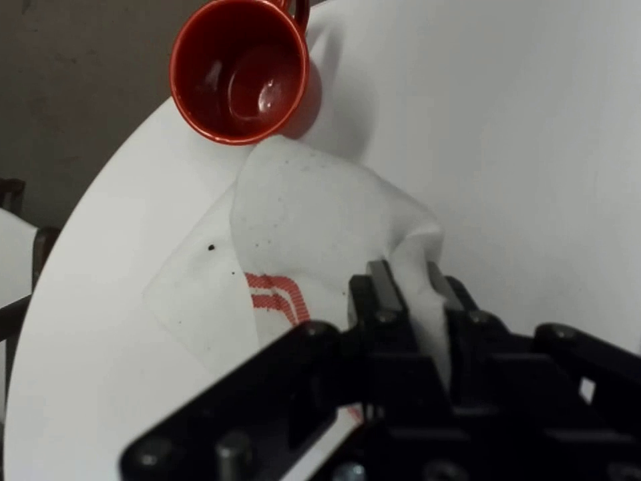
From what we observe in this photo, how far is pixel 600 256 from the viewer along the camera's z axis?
34.1 centimetres

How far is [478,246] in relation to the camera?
0.358 metres

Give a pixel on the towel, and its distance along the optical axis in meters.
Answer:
(324,208), 0.189 meters

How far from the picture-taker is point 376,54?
361 mm

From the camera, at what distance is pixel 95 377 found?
1.435 feet

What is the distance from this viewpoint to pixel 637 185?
333 mm

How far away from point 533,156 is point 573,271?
85mm

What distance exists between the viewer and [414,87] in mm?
358

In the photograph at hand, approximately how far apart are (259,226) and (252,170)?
2.5 centimetres

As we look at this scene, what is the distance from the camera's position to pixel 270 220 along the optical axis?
19.6 cm

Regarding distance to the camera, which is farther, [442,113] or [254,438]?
[442,113]

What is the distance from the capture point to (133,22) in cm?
114.1

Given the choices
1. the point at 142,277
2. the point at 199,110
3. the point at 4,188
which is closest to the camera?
the point at 199,110

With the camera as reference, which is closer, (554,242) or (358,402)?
(358,402)

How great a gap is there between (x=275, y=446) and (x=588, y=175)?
12.54 inches

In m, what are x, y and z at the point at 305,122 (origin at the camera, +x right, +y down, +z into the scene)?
(-0.011, -0.086, 0.358)

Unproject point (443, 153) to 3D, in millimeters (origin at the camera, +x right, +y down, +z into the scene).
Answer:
(89, -63, 358)

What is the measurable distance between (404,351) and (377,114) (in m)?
0.280
